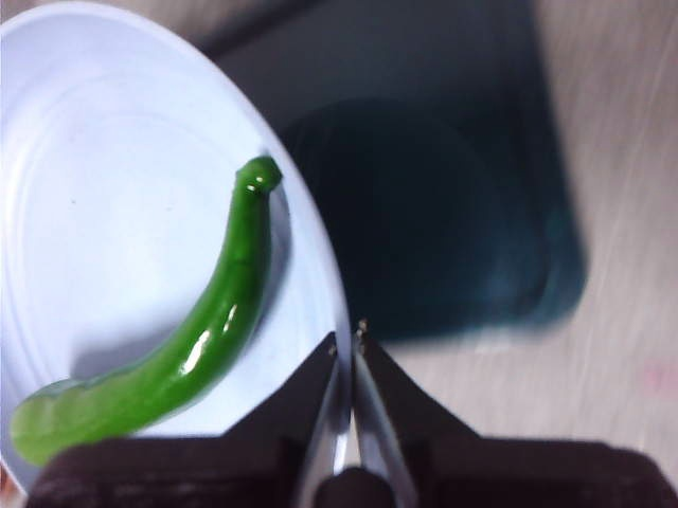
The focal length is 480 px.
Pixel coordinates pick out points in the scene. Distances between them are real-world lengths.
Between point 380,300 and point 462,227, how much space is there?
1.89 inches

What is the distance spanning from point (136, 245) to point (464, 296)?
12.5cm

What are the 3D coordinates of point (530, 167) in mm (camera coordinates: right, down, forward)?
(66, -31, 173)

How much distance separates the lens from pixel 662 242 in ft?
0.525

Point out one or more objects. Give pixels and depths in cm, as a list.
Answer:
- pepper (201, 344): 14.1 cm

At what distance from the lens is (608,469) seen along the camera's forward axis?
0.178 ft

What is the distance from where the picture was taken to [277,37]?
216 millimetres

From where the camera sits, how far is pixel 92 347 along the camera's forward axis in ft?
0.615

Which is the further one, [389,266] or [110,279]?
[389,266]

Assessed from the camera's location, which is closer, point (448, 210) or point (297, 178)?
point (297, 178)

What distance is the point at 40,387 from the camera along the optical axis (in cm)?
19.6

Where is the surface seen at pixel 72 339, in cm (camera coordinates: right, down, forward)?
(-10.9, 3.5, 19.1)

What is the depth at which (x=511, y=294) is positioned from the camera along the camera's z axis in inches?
7.14

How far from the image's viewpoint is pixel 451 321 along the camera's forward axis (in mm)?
193

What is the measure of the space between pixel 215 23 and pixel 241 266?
0.151 m

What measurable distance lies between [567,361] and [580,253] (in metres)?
0.042

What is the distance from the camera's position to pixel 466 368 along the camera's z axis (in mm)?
197

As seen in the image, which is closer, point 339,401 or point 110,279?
point 339,401
